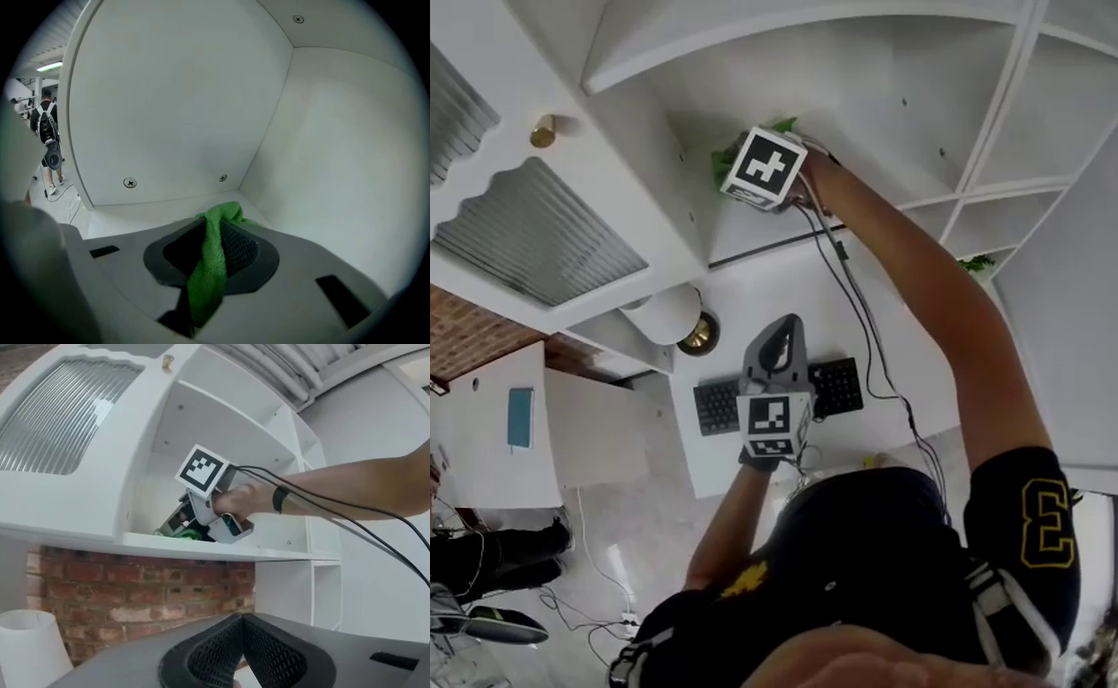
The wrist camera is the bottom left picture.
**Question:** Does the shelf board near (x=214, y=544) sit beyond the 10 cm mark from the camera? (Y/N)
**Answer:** Y

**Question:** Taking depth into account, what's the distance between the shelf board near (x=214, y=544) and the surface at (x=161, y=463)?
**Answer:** Somewhere around 36.2 cm.

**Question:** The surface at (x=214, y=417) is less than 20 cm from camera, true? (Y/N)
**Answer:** N

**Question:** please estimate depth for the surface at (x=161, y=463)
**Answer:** 44.9 cm or so.

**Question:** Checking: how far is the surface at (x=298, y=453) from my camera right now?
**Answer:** The surface at (x=298, y=453) sits about 42.8 cm away.

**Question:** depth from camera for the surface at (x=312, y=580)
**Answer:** It's roughly 29.9 cm from the lens.

